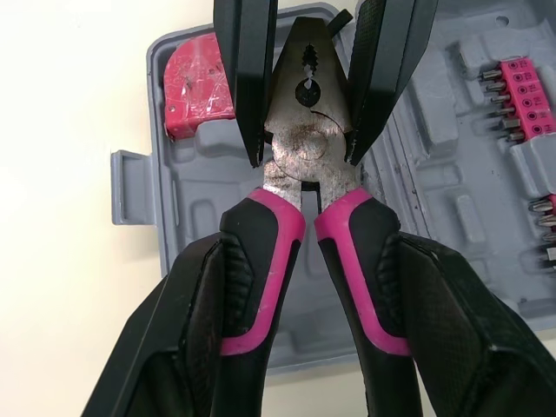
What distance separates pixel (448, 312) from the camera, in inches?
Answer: About 2.6 in from the camera.
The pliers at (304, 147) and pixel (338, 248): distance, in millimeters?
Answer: It comes to 30 mm.
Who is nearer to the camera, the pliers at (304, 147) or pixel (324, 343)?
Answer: The pliers at (304, 147), it seems.
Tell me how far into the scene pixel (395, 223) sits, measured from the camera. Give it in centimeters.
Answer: It's roughly 8.7 cm from the lens.
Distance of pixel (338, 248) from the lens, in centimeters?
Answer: Pixel (338, 248) sits about 8.5 cm away.
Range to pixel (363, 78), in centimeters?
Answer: The depth is 9.3 cm.
